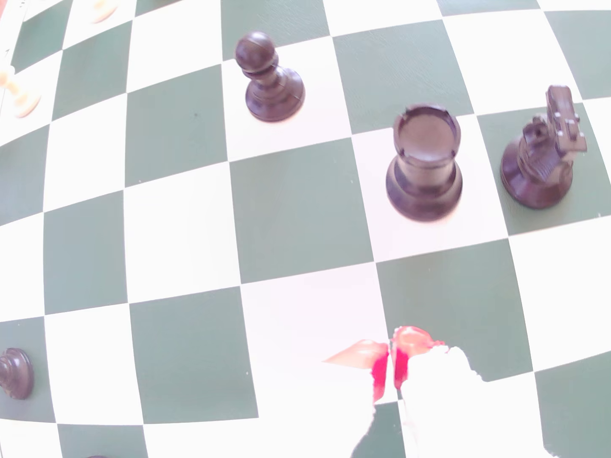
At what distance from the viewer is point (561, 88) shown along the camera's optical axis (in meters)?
0.105

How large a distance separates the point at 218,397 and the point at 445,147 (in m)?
0.089

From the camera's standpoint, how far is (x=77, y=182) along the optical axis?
0.166 meters

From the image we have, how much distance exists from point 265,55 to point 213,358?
83 millimetres

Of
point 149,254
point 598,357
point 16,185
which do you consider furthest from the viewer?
point 16,185

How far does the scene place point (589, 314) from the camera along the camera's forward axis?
123mm

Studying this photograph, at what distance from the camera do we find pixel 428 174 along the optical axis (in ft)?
0.381

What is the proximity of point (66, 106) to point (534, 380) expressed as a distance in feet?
0.610

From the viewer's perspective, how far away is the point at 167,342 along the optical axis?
144 millimetres

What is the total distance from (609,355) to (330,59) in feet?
0.403

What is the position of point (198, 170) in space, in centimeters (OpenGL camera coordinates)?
(-3.3, 1.8, -15.7)

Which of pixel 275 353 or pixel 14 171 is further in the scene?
pixel 14 171

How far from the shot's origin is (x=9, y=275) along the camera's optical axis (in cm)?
16.3

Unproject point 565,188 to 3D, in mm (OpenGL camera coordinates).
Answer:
(71, 12, -130)

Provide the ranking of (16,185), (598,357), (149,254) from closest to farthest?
(598,357) → (149,254) → (16,185)

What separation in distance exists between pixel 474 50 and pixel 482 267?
7.0cm

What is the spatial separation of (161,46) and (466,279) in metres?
0.133

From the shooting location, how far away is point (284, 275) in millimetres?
142

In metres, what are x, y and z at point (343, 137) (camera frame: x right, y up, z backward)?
(0.011, 0.027, -0.150)

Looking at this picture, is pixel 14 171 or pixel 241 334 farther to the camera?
pixel 14 171

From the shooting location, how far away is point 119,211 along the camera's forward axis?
0.521ft

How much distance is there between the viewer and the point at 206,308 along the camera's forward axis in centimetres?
14.4

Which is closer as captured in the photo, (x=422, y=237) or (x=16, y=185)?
(x=422, y=237)
